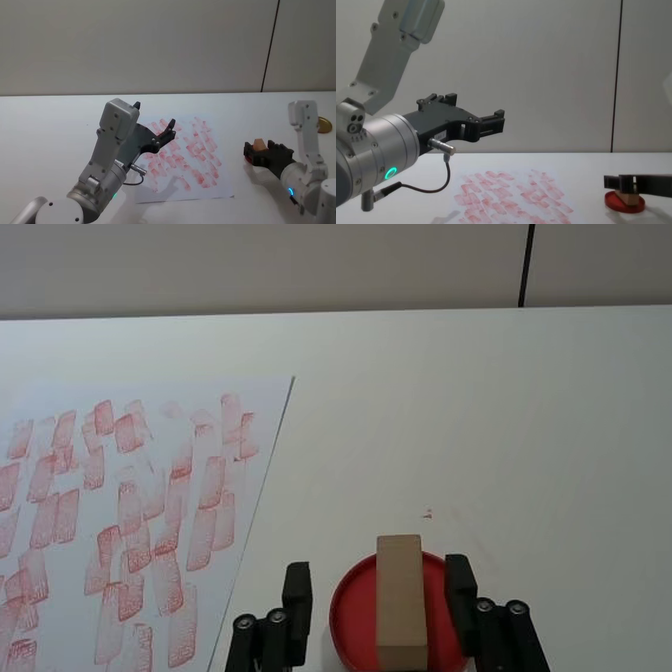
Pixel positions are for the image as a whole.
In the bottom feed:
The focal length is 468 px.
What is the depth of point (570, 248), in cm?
34.1
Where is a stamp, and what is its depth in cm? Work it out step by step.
Location: (399, 614)
Opposite edges: (376, 602), (424, 602)
Apparent size = 424 - 376 = 48 px
Physical size: about 1.7 cm
Distance = focal length * physical size / apparent size = 468 * 1.7 / 48 = 16.6 cm
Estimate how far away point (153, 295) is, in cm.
41.5
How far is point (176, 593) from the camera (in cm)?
23.0
